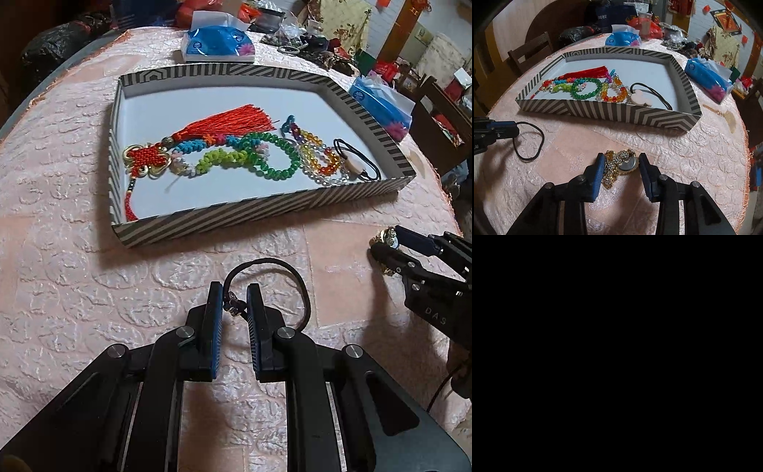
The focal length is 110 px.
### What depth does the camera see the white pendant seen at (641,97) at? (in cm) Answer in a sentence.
From where the picture was taken, the white pendant seen at (641,97) is about 16.6 centimeters away.

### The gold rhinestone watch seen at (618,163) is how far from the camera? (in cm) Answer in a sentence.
The gold rhinestone watch seen at (618,163) has a depth from the camera of 11.7 centimeters.

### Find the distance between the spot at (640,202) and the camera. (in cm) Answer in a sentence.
From the viewpoint of this photo, the spot at (640,202) is 9.7 centimeters away.

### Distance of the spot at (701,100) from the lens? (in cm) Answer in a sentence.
The distance from the camera to the spot at (701,100) comes out to 18.2 centimeters.

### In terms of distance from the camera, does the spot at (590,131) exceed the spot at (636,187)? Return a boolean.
True

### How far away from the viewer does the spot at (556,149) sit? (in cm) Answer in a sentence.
The distance from the camera to the spot at (556,149) comes out to 13.1 centimeters.

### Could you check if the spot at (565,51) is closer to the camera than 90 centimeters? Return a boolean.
True

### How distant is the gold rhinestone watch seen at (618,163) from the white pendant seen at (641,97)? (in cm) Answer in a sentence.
A string stretched from the white pendant seen at (641,97) to the gold rhinestone watch seen at (618,163) would measure 10.6 centimeters.

